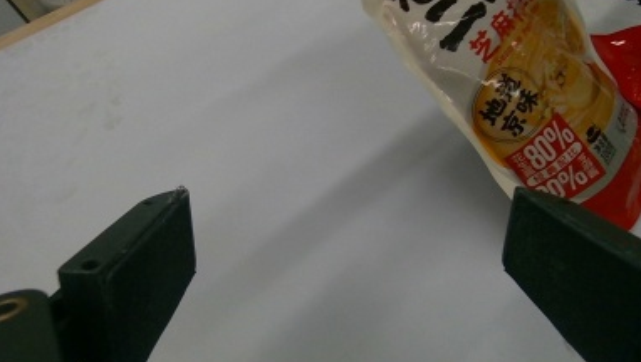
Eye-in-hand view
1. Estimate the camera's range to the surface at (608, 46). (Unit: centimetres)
18.8 cm.
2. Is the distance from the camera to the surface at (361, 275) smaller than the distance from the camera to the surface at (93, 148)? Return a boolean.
True
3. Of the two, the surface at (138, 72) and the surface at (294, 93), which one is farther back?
The surface at (138, 72).
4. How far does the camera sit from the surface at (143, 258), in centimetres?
7.2 cm.
